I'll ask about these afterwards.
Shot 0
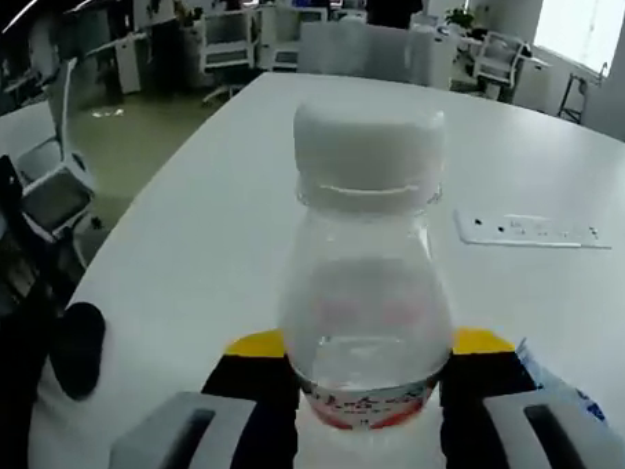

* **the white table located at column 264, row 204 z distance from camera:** 35.8 cm
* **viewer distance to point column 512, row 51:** 202.5 cm
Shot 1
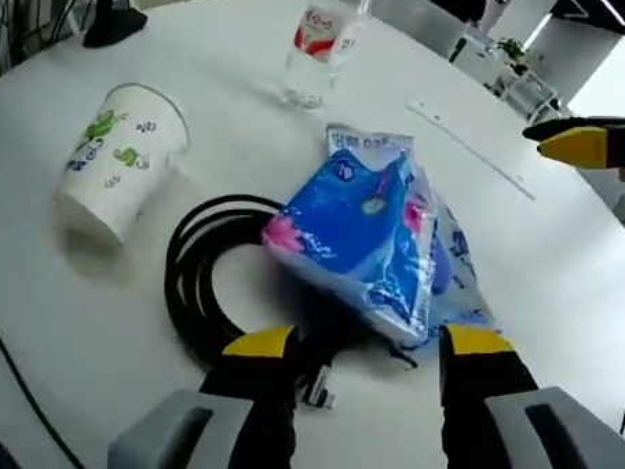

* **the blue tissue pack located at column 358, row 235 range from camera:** 16.5 cm
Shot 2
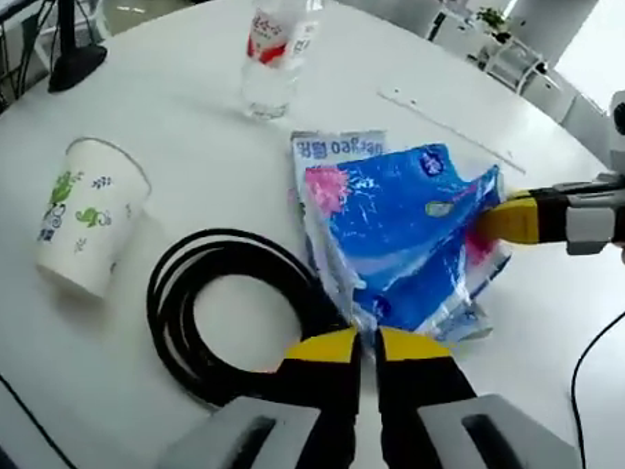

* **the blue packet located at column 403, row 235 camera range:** 15.7 cm
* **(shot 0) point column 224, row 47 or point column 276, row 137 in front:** Point column 276, row 137
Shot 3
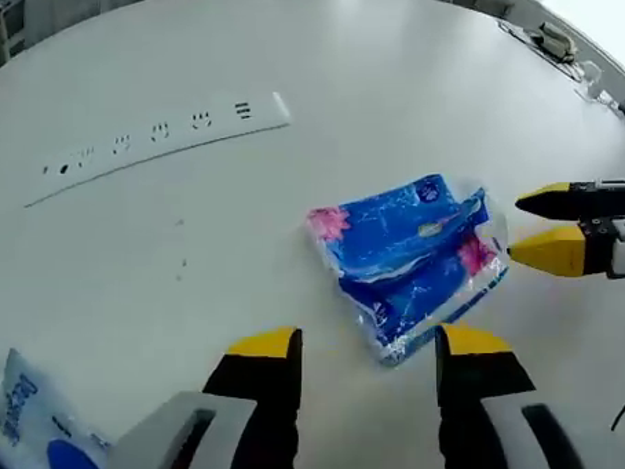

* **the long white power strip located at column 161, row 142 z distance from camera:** 22.7 cm
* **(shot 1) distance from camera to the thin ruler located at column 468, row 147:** 39.4 cm
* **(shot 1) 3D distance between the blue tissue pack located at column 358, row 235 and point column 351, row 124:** 18.5 cm
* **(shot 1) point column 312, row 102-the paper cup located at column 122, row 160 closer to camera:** The paper cup located at column 122, row 160
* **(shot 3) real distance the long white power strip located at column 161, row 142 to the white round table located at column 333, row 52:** 25.6 cm
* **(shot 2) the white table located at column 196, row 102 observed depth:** 26.9 cm
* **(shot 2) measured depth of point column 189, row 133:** 24.4 cm
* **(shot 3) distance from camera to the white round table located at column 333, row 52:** 33.8 cm
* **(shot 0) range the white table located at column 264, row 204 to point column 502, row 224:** 31.2 cm
